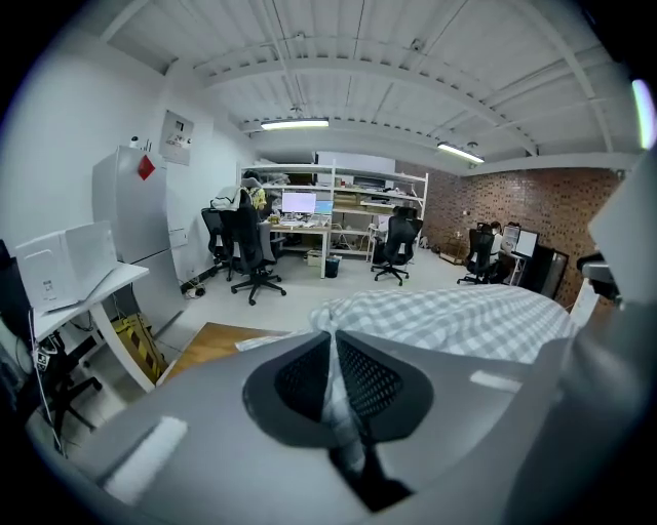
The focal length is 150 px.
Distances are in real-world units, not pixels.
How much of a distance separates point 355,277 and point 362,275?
0.493 feet

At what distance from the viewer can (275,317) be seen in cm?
131.4

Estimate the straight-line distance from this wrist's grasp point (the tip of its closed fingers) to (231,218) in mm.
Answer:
1391

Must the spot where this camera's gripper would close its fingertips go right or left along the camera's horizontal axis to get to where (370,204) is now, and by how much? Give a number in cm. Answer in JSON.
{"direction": "right", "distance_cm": 73.6}

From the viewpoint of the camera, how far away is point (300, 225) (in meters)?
1.99

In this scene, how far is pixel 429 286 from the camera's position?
6.814ft

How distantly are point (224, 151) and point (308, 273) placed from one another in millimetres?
2229

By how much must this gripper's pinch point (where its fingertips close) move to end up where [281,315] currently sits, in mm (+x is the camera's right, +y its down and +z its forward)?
(-407, 498, 1239)

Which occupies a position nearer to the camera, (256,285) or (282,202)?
(256,285)

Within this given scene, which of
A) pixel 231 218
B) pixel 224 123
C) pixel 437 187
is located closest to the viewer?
pixel 231 218

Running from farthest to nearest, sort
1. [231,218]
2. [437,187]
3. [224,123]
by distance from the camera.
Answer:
1. [437,187]
2. [224,123]
3. [231,218]

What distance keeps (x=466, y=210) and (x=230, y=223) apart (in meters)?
4.44

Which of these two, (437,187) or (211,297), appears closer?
(211,297)

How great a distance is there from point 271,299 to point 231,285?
1.897 ft

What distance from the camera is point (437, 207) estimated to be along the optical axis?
3700 millimetres

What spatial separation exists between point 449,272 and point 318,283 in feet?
8.73

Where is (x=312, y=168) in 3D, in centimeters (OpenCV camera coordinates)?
(-22.9, -150.6, 253.8)

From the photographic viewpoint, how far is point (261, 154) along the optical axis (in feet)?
9.68

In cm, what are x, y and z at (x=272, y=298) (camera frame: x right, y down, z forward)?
(-55.7, 46.3, 156.8)

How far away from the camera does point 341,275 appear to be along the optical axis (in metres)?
2.26

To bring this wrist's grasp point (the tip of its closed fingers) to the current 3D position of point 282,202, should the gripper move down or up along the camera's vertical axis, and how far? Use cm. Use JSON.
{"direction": "up", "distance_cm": 84.4}

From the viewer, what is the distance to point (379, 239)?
89.57 inches

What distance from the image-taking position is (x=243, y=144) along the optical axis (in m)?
2.28

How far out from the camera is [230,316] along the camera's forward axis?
48.35 inches

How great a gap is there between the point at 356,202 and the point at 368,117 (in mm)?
1547

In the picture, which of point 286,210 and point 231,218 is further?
point 286,210

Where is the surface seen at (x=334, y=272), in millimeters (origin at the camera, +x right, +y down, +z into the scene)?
(111, 232, 2076)
